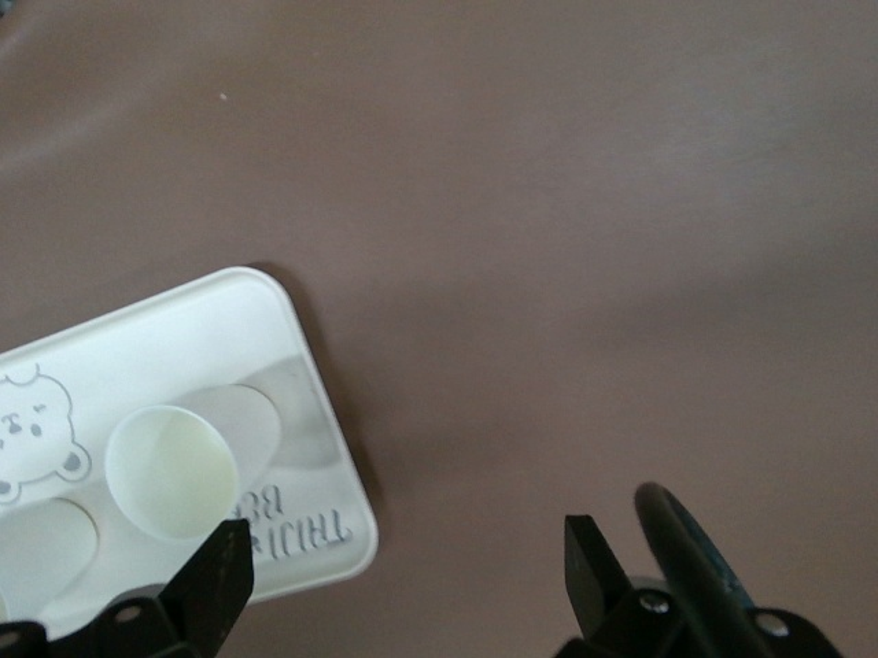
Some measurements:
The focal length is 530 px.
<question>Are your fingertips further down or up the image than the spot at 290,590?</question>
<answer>The fingertips are further up in the image.</answer>
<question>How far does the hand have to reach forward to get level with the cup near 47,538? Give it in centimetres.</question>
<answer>Approx. 20.9 centimetres.</answer>
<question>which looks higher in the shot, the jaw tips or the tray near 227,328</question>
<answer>The tray near 227,328 is higher in the shot.</answer>
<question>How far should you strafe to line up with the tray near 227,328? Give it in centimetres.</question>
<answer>For the tray near 227,328: 12.9 centimetres left.</answer>
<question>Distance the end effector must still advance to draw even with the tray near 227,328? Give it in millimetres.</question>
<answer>191 millimetres forward.</answer>
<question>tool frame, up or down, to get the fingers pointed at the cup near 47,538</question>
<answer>Go down.</answer>
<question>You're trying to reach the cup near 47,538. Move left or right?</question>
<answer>Looks like left.</answer>
